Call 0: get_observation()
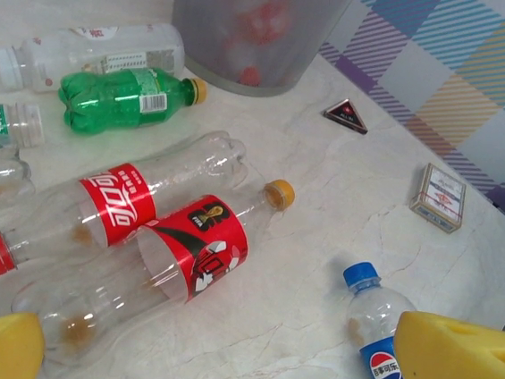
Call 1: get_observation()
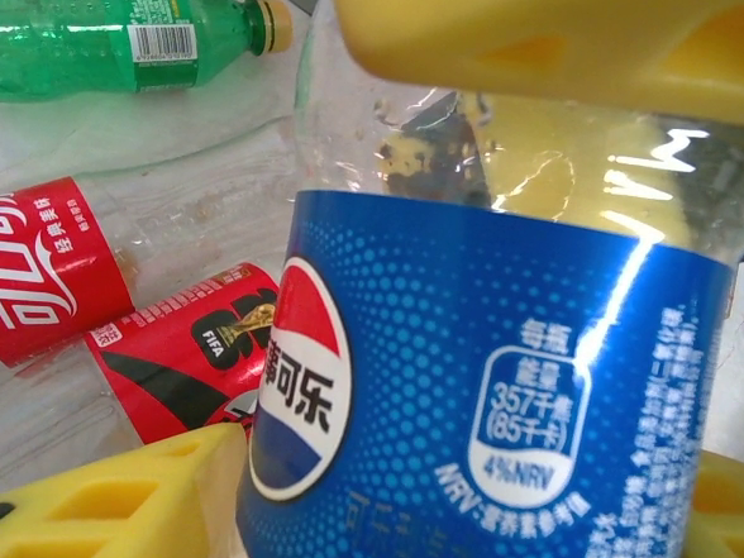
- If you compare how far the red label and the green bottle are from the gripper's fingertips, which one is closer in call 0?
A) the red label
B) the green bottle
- A
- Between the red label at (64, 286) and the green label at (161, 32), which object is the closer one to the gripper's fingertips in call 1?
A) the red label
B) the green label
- A
